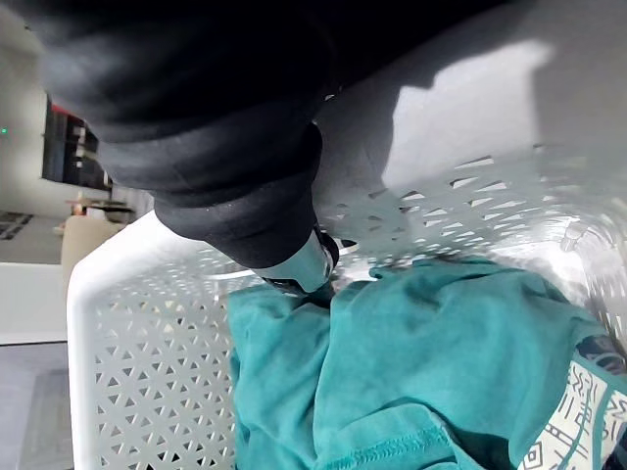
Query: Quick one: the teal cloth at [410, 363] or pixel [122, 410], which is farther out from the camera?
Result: pixel [122, 410]
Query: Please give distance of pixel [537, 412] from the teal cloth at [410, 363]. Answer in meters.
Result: 0.051
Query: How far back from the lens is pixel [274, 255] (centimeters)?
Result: 7.3
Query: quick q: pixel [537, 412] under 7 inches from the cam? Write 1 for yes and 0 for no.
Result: 1
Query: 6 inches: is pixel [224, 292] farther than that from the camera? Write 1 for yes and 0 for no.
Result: 1
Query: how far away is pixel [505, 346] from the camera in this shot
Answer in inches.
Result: 5.0
